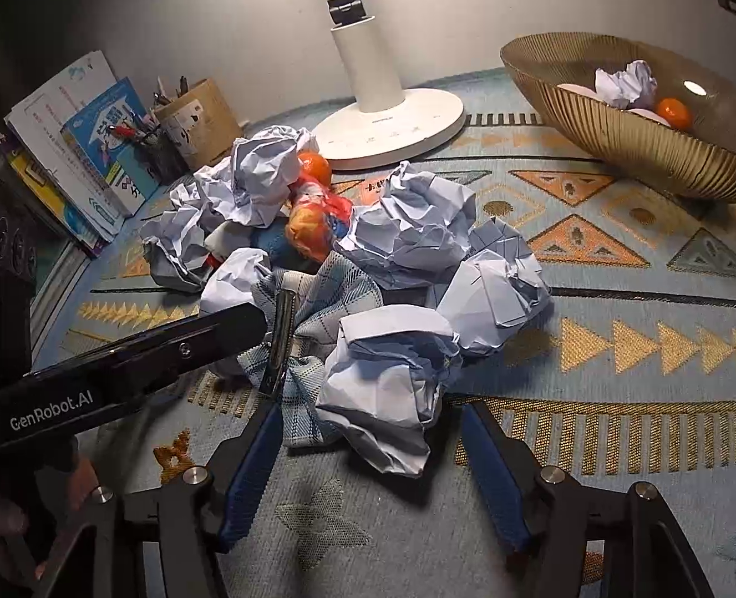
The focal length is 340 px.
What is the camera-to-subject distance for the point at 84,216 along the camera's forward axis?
38.8 centimetres

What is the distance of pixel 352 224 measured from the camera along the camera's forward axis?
157 millimetres

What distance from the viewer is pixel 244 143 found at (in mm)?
174

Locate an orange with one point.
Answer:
[316, 168]

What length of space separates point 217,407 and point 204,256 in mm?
121

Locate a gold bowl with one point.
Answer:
(642,142)

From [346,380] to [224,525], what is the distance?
0.07m

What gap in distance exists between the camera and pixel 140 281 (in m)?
0.30

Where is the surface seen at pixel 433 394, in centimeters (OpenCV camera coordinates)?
(2.3, 3.3, 11.6)

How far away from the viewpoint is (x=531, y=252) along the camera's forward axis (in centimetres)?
15.0

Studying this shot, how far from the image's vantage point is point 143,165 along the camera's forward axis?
1.517ft

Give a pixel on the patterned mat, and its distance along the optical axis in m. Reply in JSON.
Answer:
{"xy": [642, 452], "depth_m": 0.095}

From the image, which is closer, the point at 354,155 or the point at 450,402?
the point at 450,402

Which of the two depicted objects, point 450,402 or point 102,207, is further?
point 102,207

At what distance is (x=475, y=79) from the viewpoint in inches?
12.74

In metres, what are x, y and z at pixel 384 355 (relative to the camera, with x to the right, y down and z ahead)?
(0.005, 0.019, 0.114)

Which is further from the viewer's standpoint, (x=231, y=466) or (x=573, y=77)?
(x=573, y=77)

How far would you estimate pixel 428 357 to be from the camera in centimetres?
11.9

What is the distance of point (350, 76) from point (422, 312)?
11.59 inches

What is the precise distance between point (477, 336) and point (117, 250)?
0.50 m
